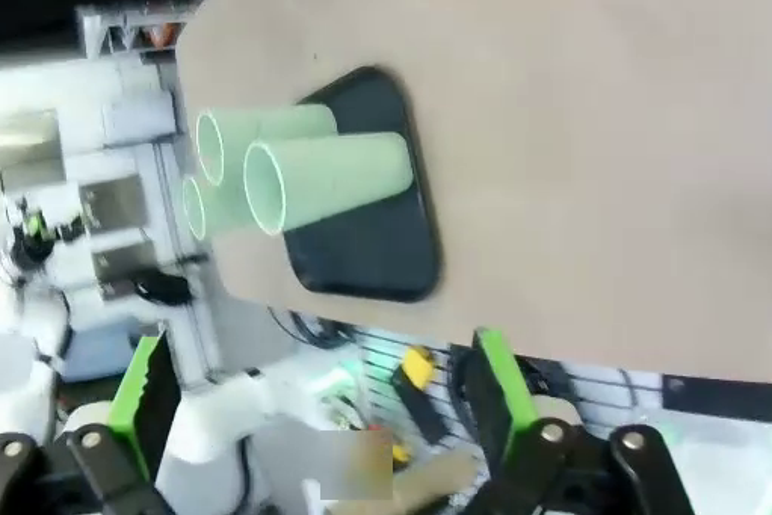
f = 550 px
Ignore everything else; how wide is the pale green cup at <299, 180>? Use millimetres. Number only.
73

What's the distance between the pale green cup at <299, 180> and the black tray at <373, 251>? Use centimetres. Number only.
21.0

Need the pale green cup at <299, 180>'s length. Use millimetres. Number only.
169

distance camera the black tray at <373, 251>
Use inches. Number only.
25.8

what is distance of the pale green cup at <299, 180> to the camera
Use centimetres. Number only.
48.2

